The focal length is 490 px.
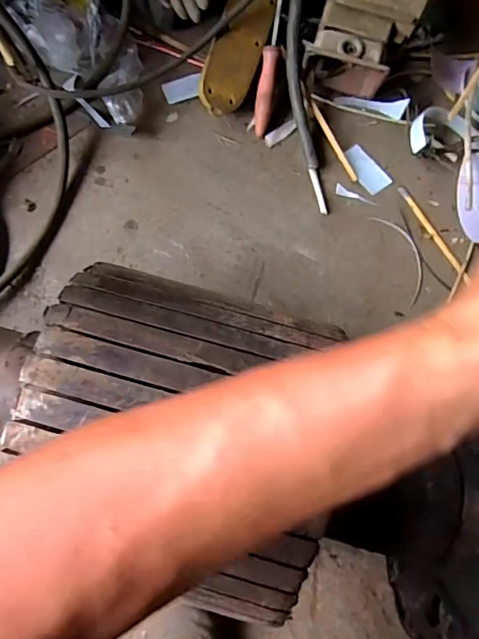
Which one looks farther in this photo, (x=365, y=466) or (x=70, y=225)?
(x=70, y=225)

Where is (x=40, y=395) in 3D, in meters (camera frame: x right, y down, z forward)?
(-0.125, 0.048, 0.306)

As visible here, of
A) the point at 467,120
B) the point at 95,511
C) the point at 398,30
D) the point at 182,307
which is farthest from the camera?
the point at 467,120

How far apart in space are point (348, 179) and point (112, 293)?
15.53 inches

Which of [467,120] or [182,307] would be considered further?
[467,120]

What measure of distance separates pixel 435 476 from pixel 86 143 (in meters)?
0.535

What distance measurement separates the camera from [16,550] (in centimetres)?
16.6

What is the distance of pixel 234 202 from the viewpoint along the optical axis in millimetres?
607

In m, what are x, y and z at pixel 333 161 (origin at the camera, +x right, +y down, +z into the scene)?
(0.120, -0.203, 0.630)

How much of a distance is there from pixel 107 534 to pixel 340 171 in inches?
22.01

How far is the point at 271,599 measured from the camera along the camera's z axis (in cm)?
32.3

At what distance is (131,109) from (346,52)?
268 mm

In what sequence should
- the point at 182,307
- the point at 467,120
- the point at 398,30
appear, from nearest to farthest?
the point at 182,307, the point at 398,30, the point at 467,120

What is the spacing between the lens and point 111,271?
382mm

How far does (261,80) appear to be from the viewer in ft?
2.003

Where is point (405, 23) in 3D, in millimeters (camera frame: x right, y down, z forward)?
(186, -332, 552)

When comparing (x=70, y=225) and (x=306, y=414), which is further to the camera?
(x=70, y=225)

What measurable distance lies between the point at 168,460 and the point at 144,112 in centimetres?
55.4

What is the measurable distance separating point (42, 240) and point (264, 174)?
0.284m

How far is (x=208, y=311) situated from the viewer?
0.362 metres

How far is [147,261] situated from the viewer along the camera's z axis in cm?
58.0

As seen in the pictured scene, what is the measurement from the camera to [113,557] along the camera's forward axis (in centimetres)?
17.1

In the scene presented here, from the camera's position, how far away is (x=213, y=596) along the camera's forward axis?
331mm
